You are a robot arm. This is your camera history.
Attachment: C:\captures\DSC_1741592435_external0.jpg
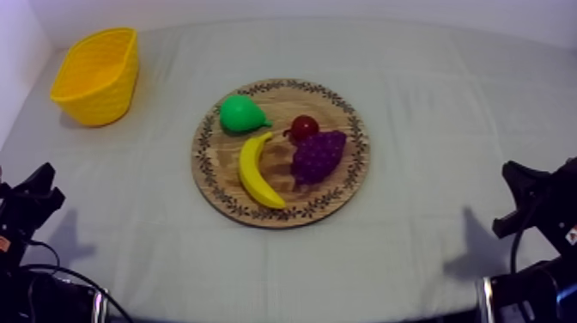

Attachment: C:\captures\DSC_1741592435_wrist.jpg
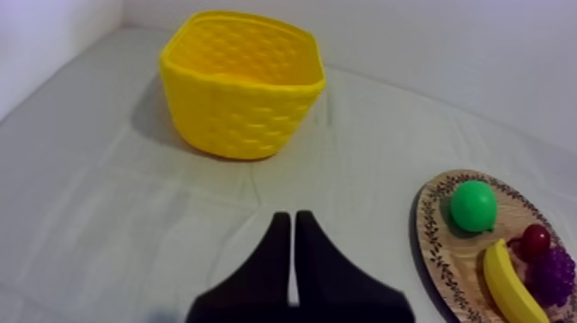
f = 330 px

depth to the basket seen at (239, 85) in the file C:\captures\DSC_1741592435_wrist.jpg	32.1 centimetres
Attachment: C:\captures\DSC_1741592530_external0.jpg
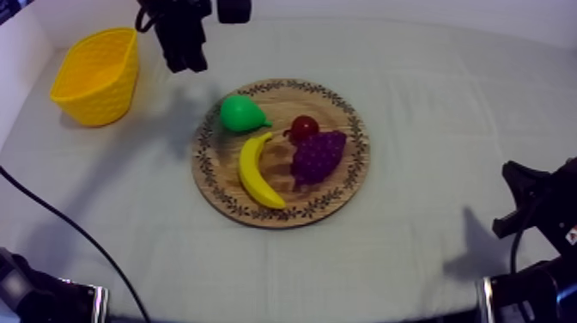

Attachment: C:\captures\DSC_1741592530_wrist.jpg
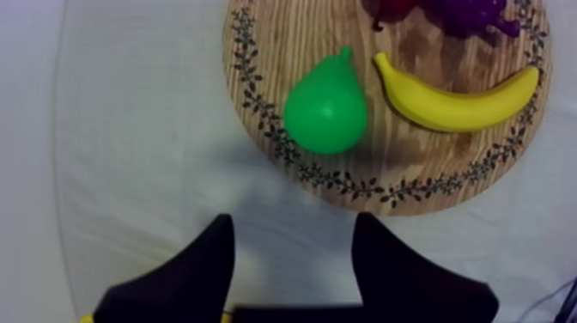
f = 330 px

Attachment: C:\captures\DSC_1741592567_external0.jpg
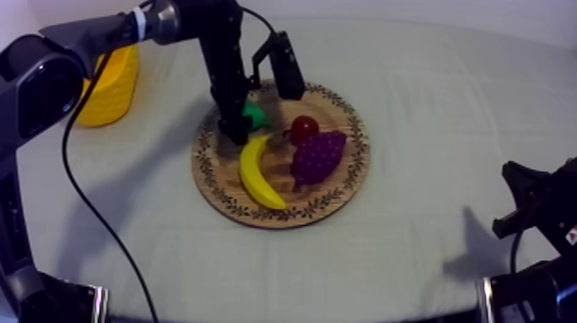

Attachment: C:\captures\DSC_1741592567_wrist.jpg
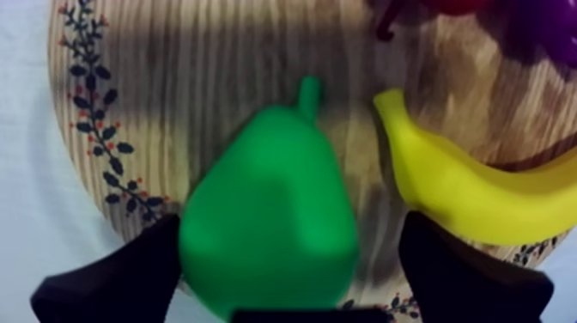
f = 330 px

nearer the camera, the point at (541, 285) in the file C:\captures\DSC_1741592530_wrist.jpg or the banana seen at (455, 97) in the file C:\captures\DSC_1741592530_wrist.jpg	the banana seen at (455, 97) in the file C:\captures\DSC_1741592530_wrist.jpg
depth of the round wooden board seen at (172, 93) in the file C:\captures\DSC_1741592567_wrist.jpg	13.0 centimetres
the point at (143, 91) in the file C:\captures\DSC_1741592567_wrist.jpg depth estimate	12.7 centimetres
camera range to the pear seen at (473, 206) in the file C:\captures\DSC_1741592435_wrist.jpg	37.3 centimetres
